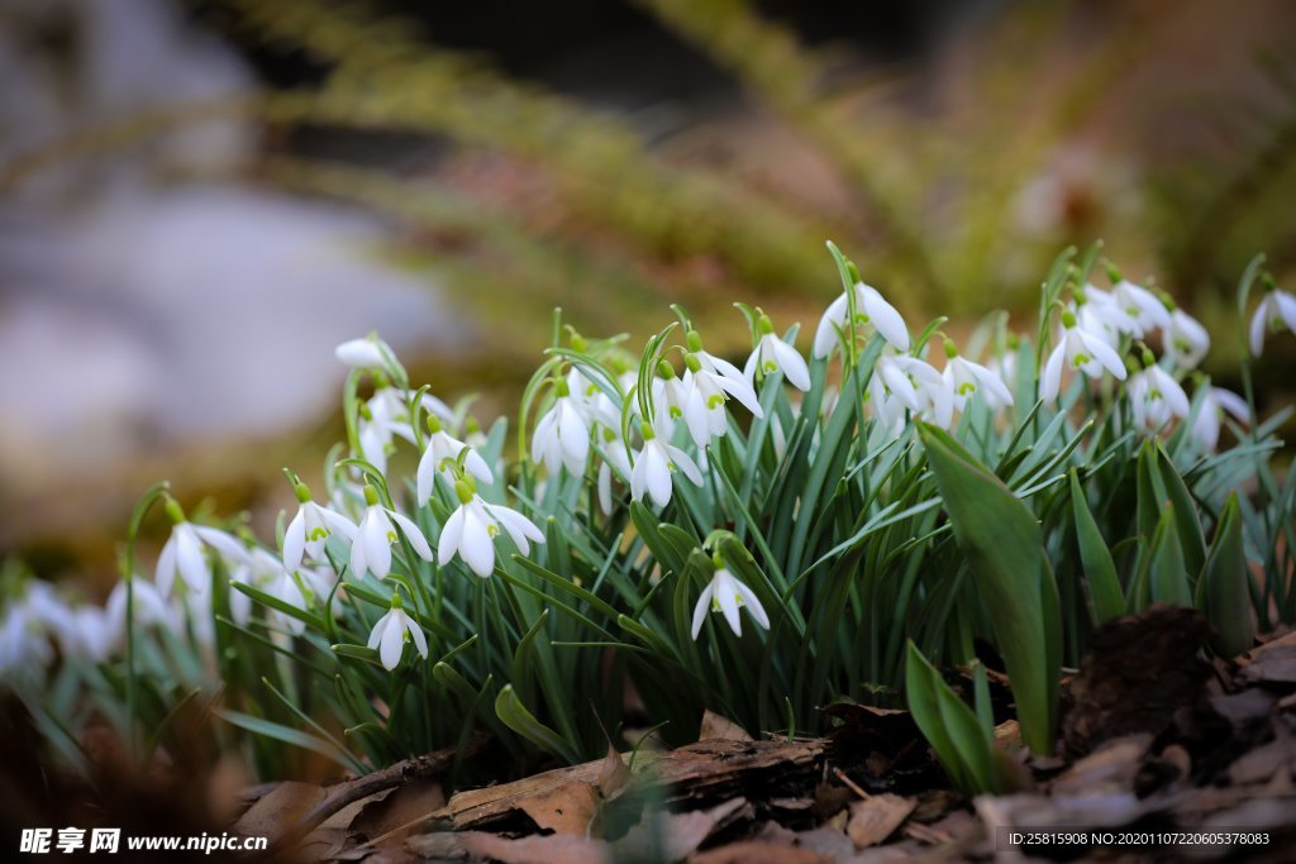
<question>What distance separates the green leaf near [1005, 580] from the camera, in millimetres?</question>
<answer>Estimated at 417mm.</answer>
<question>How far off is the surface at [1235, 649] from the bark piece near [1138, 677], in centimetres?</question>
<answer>Roughly 7.0cm in a straight line.</answer>
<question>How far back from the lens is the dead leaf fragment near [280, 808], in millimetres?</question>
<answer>It's roughly 498mm from the lens.</answer>
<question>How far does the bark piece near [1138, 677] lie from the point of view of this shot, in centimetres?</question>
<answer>Estimated at 41.5cm.</answer>
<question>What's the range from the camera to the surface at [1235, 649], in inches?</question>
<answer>About 18.3in.</answer>
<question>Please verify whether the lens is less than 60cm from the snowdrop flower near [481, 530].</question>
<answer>yes</answer>
